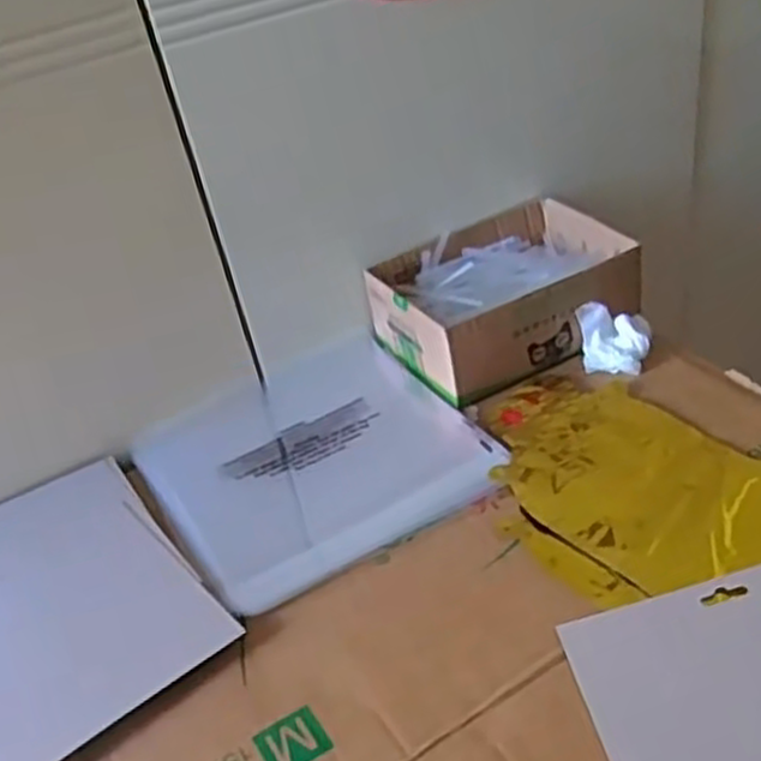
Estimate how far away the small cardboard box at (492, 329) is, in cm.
71.2
